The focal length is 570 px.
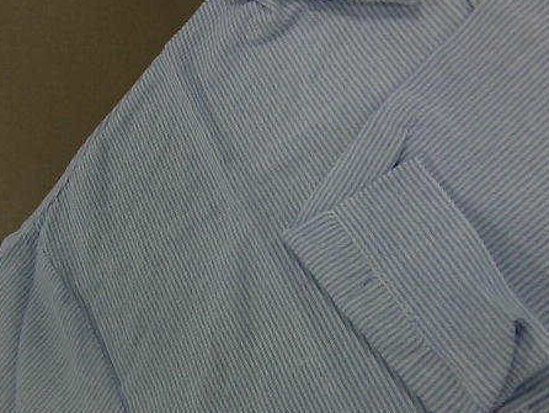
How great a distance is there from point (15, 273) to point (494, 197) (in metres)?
0.266

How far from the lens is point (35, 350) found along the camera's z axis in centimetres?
31.7

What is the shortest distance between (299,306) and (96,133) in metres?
0.158

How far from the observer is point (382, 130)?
0.271m

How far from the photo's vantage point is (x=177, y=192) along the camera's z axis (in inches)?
12.01

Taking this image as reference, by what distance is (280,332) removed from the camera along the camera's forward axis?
0.885 ft

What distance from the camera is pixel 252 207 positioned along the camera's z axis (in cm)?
28.5

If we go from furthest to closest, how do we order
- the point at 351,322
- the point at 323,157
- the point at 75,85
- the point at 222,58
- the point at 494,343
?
the point at 75,85 > the point at 222,58 > the point at 323,157 > the point at 351,322 > the point at 494,343

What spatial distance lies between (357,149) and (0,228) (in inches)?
8.80

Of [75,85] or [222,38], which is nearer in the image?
[222,38]

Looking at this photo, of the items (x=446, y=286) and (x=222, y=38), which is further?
(x=222, y=38)

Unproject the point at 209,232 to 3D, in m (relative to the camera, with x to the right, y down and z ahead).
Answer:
(-0.034, 0.013, 0.293)

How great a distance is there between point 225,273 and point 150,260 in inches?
1.81

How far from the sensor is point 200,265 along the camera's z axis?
11.49 inches

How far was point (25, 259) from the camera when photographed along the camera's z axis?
0.331 m

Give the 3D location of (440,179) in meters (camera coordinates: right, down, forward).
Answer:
(0.073, -0.012, 0.258)

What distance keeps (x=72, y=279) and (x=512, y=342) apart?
228 millimetres

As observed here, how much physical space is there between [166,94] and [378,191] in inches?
5.22

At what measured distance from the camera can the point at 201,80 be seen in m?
0.312

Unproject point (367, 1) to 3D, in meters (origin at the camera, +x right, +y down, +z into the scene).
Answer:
(0.044, -0.098, 0.285)

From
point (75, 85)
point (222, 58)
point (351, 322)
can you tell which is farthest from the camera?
point (75, 85)

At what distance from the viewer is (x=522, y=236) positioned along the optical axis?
0.242 meters

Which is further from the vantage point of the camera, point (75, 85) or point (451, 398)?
point (75, 85)
